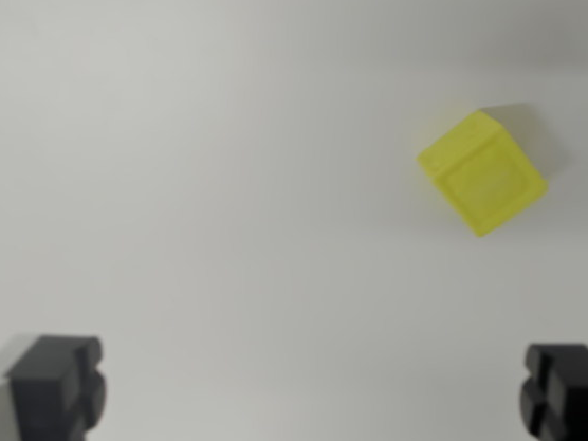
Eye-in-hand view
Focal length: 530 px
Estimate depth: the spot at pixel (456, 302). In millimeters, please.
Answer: About 428 millimeters.
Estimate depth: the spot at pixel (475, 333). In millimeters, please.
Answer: About 438 millimeters.
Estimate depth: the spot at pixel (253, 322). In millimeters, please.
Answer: About 440 millimeters.
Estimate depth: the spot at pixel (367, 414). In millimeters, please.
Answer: About 469 millimeters.
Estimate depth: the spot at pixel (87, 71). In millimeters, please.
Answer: About 373 millimeters.
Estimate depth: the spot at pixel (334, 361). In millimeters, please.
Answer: About 451 millimeters.
